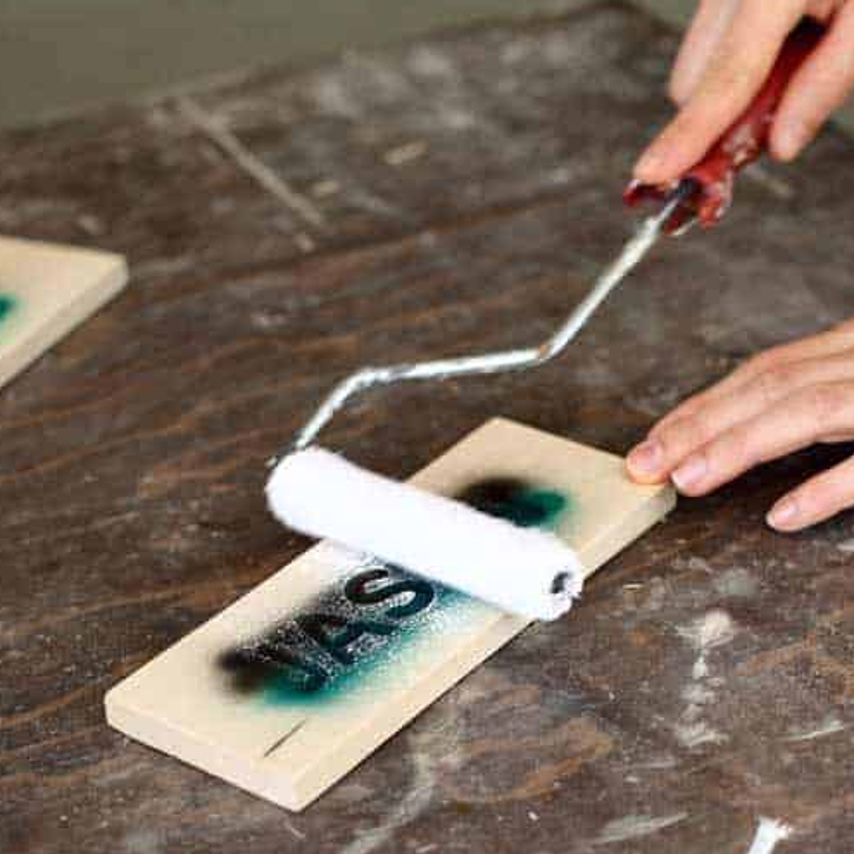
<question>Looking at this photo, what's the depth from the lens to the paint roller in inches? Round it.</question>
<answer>36 inches.</answer>
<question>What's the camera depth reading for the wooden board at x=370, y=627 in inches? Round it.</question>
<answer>36 inches.</answer>
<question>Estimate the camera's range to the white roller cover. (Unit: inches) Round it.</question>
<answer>36 inches.</answer>
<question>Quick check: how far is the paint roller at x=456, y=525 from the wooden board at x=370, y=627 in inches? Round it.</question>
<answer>2 inches.</answer>
